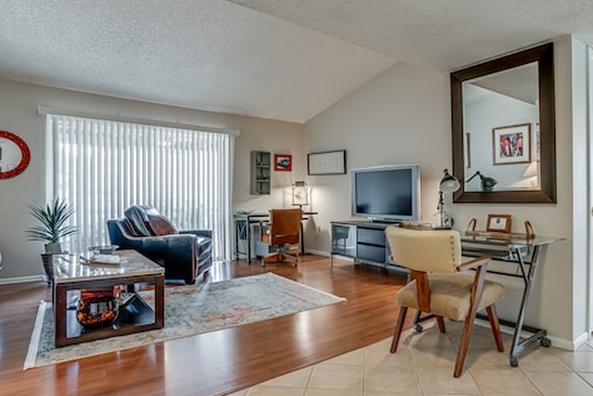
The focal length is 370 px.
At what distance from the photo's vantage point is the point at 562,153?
237cm

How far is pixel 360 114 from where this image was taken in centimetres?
563

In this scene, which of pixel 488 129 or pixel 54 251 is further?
pixel 54 251

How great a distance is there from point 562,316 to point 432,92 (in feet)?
9.90

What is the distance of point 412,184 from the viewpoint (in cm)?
452

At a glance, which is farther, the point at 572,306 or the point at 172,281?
the point at 172,281

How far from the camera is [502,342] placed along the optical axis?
2385mm

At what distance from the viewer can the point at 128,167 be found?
5.32 metres

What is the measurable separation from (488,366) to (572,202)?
121cm

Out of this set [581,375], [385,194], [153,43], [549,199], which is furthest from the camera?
[385,194]

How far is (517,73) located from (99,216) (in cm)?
503

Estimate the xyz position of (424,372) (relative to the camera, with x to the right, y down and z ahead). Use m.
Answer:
(0.75, 1.01, 2.11)

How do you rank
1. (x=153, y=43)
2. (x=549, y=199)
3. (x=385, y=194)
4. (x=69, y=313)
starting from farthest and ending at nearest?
(x=385, y=194)
(x=153, y=43)
(x=69, y=313)
(x=549, y=199)

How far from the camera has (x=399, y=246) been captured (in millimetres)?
2203

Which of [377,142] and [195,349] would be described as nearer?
[195,349]

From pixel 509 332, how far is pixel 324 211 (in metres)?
3.97

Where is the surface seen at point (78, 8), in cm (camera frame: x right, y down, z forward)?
(-195, -171, 348)

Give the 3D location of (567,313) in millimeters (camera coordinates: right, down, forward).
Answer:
(1825, 778, 2359)

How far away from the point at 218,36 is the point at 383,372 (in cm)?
369

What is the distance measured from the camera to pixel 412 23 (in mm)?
2248

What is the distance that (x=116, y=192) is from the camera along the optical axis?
523cm

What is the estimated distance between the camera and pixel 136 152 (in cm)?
538

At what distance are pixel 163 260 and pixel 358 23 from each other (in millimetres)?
3357
